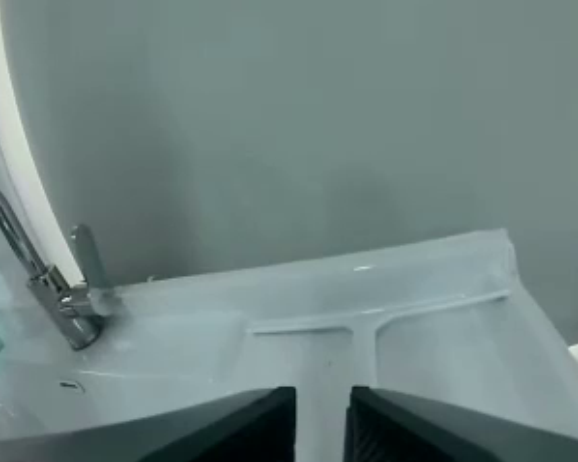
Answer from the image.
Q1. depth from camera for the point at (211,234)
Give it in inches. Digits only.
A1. 19.2

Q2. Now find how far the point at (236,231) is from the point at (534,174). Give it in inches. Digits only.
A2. 18.3

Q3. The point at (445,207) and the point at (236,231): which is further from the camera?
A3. point at (236,231)

